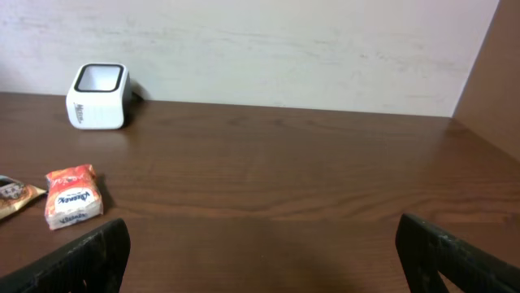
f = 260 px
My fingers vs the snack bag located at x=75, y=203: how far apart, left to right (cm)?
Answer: left 19.6 cm
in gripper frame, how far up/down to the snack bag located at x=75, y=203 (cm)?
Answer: down 10.1 cm
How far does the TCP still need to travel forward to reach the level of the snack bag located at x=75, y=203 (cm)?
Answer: about 15.5 cm
